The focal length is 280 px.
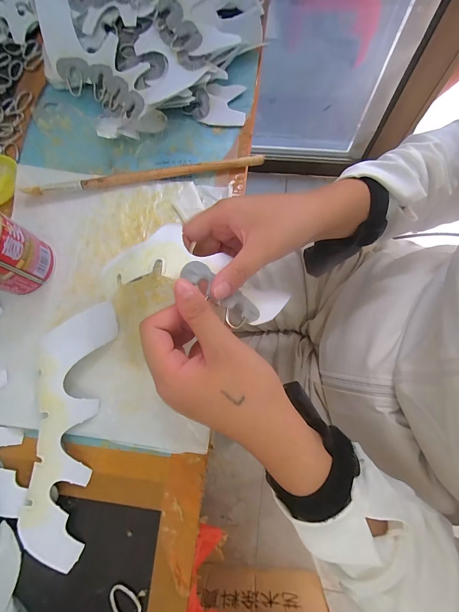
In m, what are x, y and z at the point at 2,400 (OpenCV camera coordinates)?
(-0.214, 0.089, 0.266)

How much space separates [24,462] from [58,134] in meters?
0.334

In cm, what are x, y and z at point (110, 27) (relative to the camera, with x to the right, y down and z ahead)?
(-13.9, -32.6, 33.0)

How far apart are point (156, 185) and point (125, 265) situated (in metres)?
0.148

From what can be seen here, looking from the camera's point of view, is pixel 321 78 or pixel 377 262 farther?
pixel 321 78

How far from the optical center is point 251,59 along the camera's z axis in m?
0.358

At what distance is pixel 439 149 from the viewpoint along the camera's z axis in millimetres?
263

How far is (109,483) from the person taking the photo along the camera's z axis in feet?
0.820

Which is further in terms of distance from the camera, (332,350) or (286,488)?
(332,350)

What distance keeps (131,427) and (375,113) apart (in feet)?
3.845

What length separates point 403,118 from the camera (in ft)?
2.993

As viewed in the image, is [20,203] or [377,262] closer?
[20,203]

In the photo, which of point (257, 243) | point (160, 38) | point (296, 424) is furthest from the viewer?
point (160, 38)

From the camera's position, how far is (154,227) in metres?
0.310

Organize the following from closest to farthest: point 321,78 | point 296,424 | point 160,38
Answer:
point 296,424 → point 160,38 → point 321,78

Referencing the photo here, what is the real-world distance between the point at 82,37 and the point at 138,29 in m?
0.070

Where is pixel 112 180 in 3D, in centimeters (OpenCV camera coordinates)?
(-13.0, -13.9, 31.5)

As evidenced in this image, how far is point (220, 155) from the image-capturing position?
1.100ft

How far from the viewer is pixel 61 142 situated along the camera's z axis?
12.43 inches

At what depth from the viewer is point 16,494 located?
0.813 feet

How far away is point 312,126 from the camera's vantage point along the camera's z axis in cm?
141.1

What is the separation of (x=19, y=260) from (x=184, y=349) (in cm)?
17.6

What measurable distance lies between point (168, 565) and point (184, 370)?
0.182 meters
